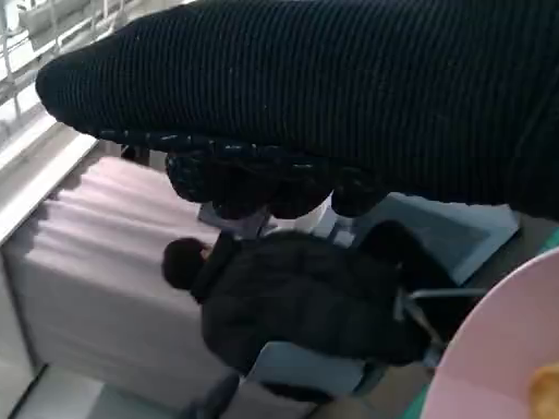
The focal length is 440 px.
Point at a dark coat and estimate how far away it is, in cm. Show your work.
Pixel: (290, 286)
Opposite edges: (201, 305), (395, 293)
Span in pixels = sqrt((395 - 201)**2 + (305 - 293)**2) = 194 px
Real span ~ 55.3 cm
Depth = focal length * real span / span in pixels = 440 * 55.3 / 194 = 125.4 cm
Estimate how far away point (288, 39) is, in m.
0.066
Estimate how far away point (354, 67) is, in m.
0.063
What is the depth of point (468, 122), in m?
0.060
